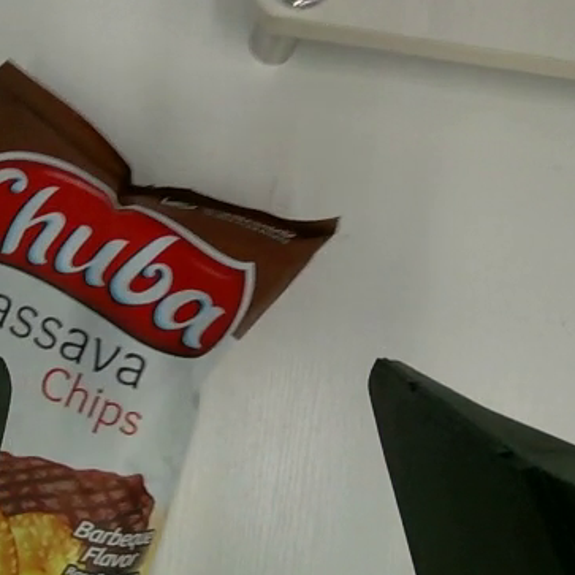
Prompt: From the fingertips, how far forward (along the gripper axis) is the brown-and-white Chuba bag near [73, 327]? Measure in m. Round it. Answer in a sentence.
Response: The brown-and-white Chuba bag near [73, 327] lies ahead of the gripper tips, along the gripper axis, by 0.06m.

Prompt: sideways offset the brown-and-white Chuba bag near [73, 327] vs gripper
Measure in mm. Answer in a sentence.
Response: I need to move sideways to line up with the brown-and-white Chuba bag near [73, 327], and the move is 49mm left.

